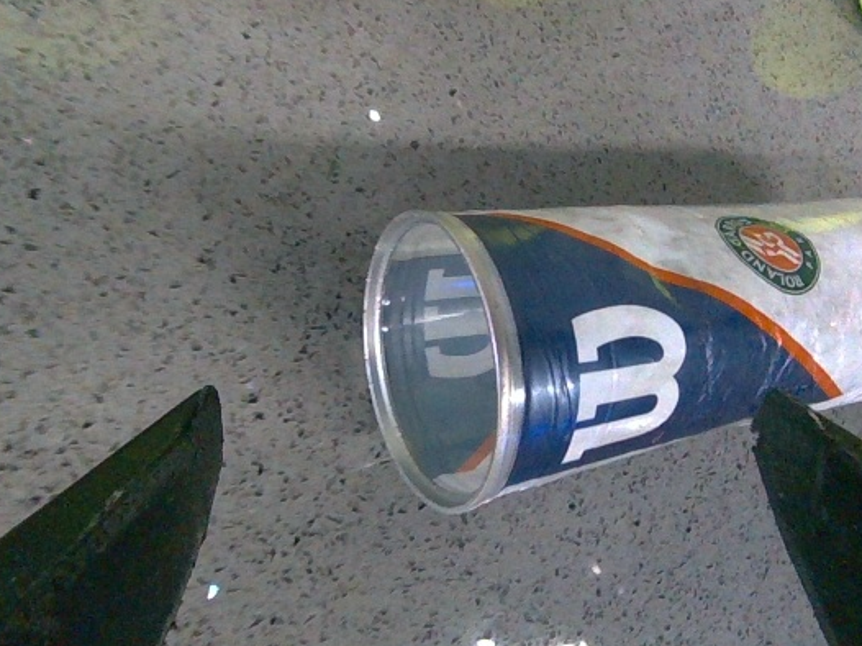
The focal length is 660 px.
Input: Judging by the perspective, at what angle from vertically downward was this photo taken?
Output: about 26 deg
